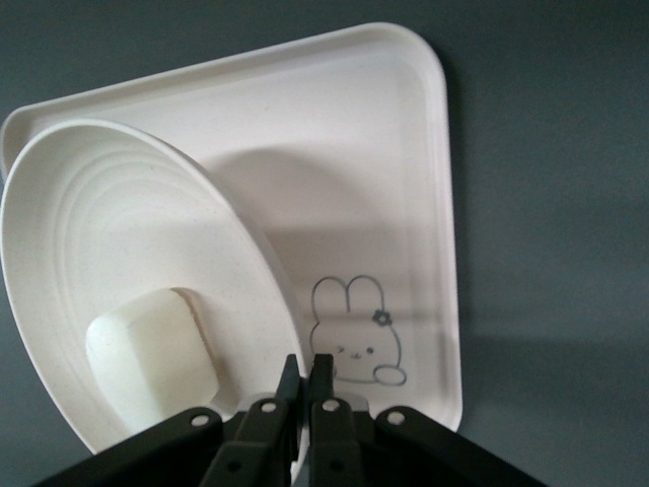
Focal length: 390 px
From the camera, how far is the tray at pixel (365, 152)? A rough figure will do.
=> ~20 cm
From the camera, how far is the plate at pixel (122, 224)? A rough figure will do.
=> ~21 cm
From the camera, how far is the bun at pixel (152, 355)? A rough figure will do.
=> ~20 cm
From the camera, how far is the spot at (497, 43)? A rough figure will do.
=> ~18 cm
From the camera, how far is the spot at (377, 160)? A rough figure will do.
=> ~20 cm
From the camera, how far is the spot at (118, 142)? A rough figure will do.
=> ~19 cm
